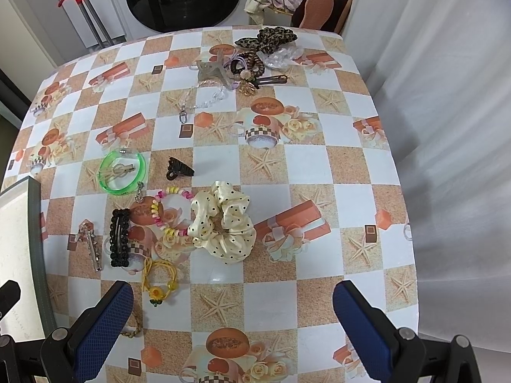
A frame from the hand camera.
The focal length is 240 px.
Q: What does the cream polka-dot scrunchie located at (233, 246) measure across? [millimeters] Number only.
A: 90
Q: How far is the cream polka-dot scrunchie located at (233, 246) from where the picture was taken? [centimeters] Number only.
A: 28.0
